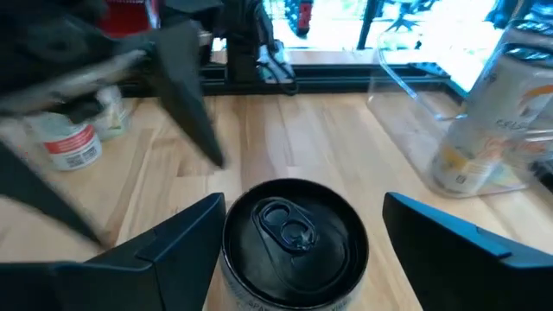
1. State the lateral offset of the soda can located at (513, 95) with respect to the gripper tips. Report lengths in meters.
0.195 m right
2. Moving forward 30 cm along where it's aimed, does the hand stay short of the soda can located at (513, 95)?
nope
